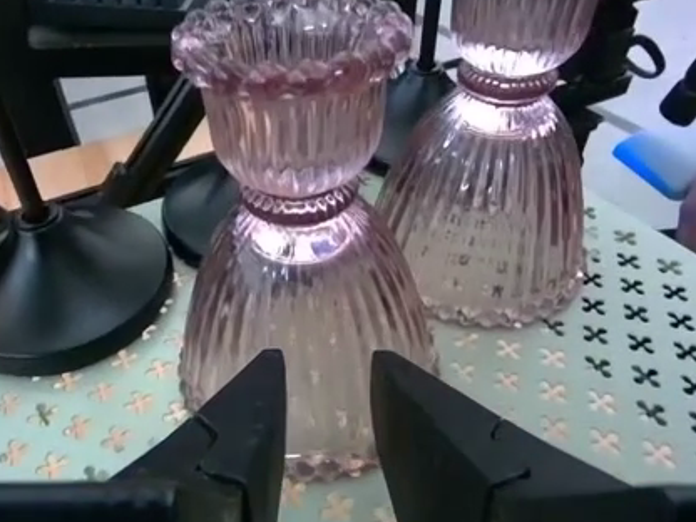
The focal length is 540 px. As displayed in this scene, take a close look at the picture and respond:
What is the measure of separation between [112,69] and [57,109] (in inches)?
4.27

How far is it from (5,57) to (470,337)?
0.618 m

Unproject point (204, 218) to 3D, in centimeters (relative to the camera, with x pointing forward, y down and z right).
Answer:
(17.5, -1.4, -4.7)

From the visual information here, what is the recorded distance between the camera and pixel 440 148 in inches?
5.96

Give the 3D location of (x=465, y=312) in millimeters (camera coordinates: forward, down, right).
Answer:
(158, 15, 33)

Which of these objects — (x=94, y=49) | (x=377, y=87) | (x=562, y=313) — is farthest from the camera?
(x=94, y=49)

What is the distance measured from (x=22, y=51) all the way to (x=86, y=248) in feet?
1.756

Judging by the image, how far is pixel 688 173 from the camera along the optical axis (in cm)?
57.5

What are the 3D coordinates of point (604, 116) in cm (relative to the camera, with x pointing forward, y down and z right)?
(59.8, -14.9, 26.2)

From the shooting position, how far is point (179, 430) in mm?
68

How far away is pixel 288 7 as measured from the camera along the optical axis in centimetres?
9.7

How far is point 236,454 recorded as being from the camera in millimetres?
63

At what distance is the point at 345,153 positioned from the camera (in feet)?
0.313

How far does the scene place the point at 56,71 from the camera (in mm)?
563

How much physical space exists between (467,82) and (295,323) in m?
0.077

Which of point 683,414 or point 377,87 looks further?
point 683,414

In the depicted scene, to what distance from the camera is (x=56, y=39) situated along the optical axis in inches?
20.67

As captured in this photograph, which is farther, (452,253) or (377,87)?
(452,253)

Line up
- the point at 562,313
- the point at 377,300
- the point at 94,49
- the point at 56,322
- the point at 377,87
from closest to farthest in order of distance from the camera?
the point at 377,87
the point at 377,300
the point at 56,322
the point at 562,313
the point at 94,49

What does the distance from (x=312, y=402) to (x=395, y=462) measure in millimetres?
31

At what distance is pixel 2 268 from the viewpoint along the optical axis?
0.465ft

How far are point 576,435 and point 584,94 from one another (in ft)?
1.546

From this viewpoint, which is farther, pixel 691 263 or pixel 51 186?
pixel 51 186
